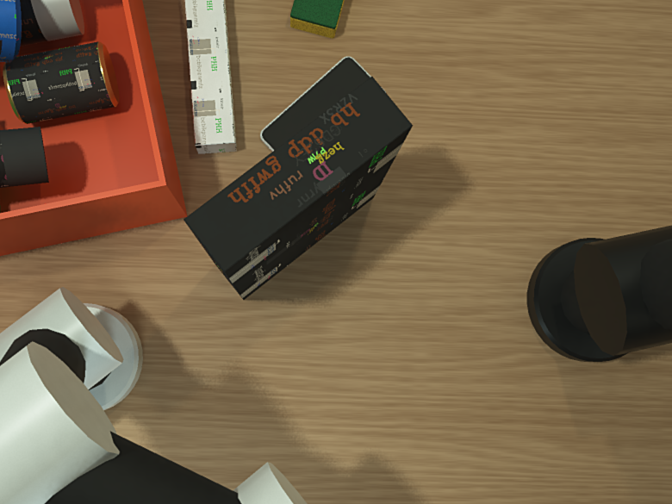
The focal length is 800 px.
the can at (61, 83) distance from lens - 34.4 inches
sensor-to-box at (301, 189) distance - 25.4 inches
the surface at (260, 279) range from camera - 33.9 inches
